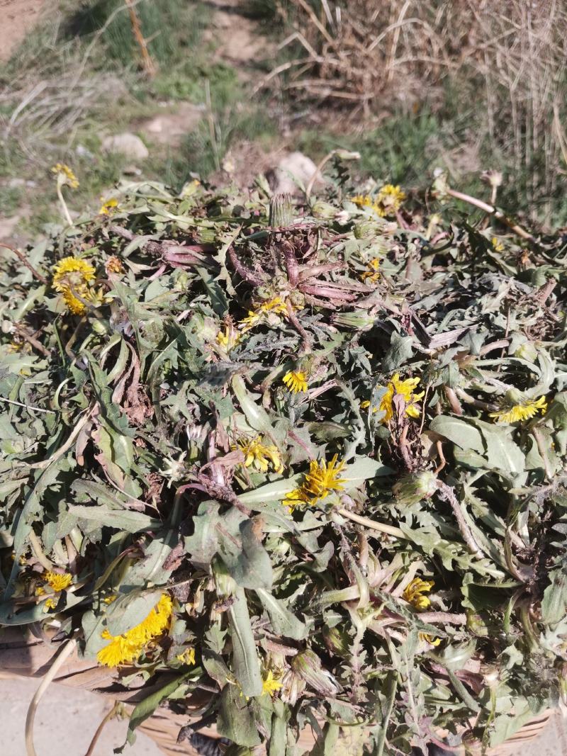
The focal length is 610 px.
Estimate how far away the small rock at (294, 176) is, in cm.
107.4
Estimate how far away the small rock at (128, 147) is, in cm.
121.4
